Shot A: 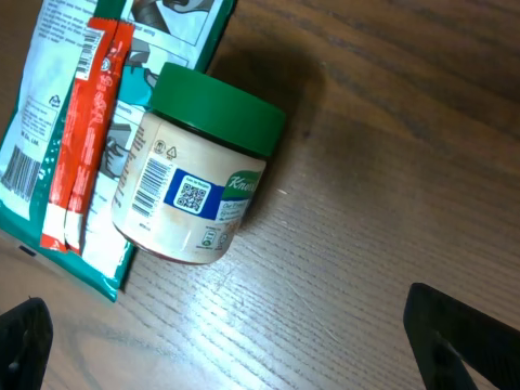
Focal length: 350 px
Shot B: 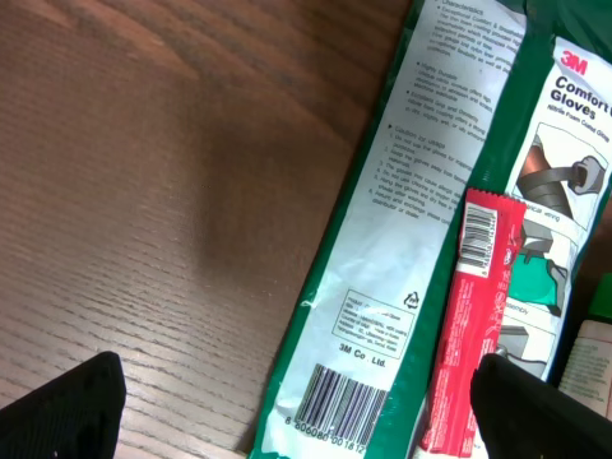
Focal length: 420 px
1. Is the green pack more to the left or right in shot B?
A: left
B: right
B
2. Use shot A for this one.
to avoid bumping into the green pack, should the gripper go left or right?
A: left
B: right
B
